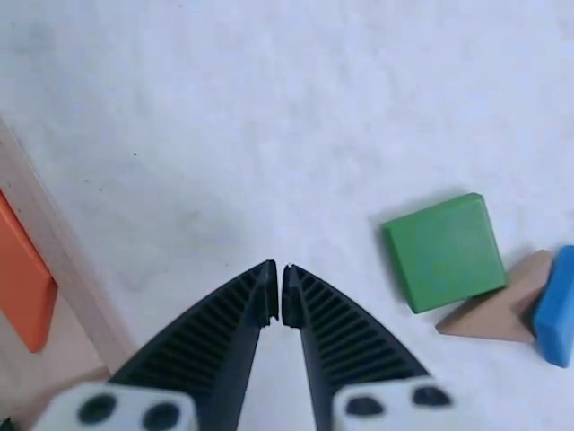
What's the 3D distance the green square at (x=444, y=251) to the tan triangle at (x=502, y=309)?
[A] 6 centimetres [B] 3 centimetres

[B]

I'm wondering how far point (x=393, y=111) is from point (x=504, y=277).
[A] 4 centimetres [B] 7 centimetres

[B]

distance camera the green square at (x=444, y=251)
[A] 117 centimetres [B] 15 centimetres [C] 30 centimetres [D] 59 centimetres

[B]

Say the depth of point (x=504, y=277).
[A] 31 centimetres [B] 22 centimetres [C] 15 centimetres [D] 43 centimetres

[C]

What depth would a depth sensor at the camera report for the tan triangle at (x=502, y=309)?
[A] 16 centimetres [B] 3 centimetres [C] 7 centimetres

[A]

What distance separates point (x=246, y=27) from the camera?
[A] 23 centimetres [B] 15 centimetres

[B]

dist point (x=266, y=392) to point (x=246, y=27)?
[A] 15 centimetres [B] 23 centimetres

[A]

